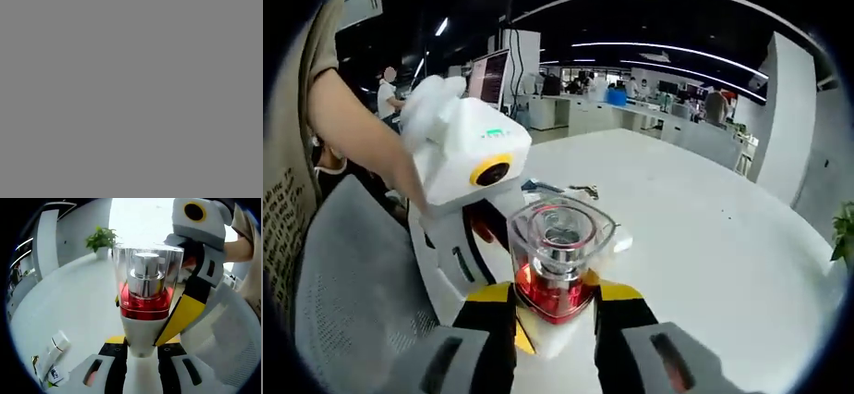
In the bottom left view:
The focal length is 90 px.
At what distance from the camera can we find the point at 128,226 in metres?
1.47

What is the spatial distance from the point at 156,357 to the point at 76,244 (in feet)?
9.66

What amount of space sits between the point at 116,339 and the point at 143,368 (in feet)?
0.31

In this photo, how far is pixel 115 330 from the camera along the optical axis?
191 mm

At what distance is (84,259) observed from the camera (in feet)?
2.61

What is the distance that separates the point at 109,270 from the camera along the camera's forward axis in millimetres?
494

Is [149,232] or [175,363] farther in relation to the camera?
[149,232]

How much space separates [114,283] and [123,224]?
78.47 inches

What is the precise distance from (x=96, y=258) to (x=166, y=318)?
97.4cm

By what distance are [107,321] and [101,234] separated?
81.8cm

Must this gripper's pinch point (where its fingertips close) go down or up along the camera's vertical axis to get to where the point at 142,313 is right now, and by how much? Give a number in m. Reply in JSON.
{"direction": "up", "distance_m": 0.041}

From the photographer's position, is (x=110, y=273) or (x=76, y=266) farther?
(x=76, y=266)

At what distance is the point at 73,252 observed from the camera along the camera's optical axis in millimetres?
1788

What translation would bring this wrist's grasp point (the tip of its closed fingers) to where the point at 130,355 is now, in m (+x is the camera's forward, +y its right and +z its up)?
(0.022, -0.013, -0.063)

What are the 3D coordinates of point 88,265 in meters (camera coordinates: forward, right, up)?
(0.590, -0.411, 0.271)

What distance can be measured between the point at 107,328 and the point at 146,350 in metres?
0.14

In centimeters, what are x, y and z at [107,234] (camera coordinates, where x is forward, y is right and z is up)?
(62.5, -29.5, 61.4)

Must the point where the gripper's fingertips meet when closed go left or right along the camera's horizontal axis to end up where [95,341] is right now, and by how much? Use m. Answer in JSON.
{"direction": "left", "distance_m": 0.094}

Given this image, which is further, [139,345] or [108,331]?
[108,331]

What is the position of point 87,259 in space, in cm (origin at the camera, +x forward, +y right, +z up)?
(80.9, -59.4, 46.1)

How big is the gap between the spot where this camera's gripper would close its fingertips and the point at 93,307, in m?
0.18

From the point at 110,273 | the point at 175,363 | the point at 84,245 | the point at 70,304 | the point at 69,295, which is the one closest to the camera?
the point at 175,363

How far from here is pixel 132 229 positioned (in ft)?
5.04

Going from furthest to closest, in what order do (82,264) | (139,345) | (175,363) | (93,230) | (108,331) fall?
(93,230) → (82,264) → (108,331) → (139,345) → (175,363)

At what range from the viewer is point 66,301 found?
24.7 centimetres

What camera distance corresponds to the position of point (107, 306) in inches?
9.86

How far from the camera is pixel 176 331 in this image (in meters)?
0.06
